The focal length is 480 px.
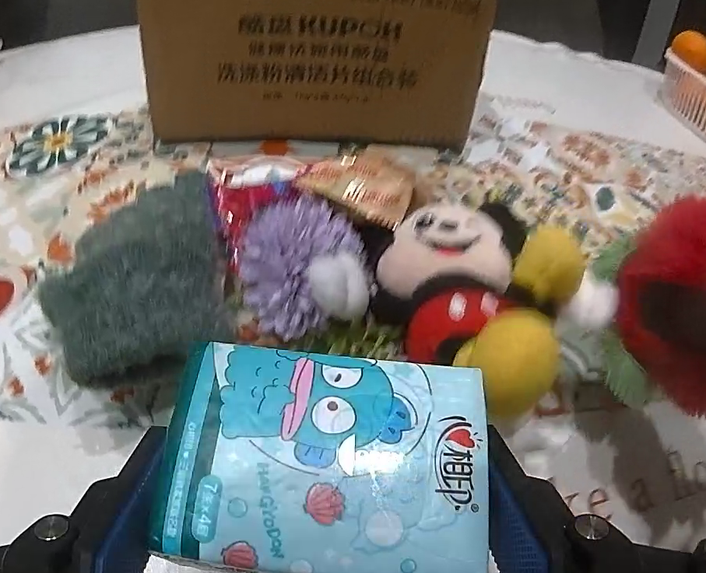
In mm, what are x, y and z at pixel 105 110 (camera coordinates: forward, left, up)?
(372, 221, 164)

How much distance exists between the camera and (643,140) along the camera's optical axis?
0.44 meters

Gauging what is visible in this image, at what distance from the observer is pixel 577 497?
17.7 centimetres

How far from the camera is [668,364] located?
127 millimetres

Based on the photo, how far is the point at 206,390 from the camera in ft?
0.33

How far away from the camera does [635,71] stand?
0.65 meters

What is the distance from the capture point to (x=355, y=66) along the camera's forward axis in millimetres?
295

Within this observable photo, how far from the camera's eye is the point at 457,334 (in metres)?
0.15

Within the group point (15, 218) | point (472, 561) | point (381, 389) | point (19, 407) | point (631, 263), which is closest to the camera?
point (472, 561)

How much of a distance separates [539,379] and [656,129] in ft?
1.70

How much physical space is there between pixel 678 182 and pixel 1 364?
554 millimetres

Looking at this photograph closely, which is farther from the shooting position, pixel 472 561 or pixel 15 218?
pixel 15 218

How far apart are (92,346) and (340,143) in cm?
24.6

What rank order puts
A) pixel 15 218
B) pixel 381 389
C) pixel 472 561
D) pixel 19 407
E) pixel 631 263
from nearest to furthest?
pixel 472 561 → pixel 381 389 → pixel 631 263 → pixel 19 407 → pixel 15 218

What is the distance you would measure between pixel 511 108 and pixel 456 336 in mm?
362

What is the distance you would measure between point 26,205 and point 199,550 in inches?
11.73

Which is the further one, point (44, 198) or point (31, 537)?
point (44, 198)

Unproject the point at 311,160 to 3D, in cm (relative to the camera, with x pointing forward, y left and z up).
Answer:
(32.5, 2.8, 8.8)

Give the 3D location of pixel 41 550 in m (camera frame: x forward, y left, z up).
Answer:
(0.059, 0.052, -0.045)

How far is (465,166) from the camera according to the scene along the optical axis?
339 millimetres

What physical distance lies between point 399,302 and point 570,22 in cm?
76.4

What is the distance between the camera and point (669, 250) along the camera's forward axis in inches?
5.13

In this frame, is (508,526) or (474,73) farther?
(474,73)
